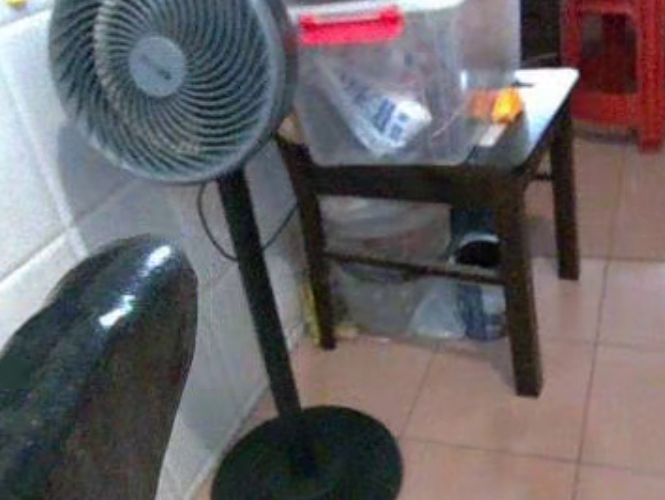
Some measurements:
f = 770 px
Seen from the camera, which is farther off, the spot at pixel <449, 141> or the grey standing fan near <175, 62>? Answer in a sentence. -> Between the grey standing fan near <175, 62> and the spot at pixel <449, 141>, the one that lies farther from the camera is the spot at pixel <449, 141>.
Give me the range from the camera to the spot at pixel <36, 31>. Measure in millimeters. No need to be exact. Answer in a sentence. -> The picture puts the spot at pixel <36, 31> at a depth of 876 mm.
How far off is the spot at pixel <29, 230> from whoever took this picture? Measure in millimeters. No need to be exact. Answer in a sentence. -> The spot at pixel <29, 230> lies at roughly 879 mm from the camera.
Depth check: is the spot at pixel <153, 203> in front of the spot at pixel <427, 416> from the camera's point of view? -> yes
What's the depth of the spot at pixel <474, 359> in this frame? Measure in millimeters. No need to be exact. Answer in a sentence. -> The spot at pixel <474, 359> appears at a camera distance of 1337 mm.
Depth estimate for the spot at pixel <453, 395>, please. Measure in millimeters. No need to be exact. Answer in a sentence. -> The depth of the spot at pixel <453, 395> is 1270 mm.
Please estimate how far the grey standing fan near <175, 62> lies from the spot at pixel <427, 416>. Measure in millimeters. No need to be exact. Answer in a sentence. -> The segment joining the grey standing fan near <175, 62> and the spot at pixel <427, 416> has a length of 722 mm.
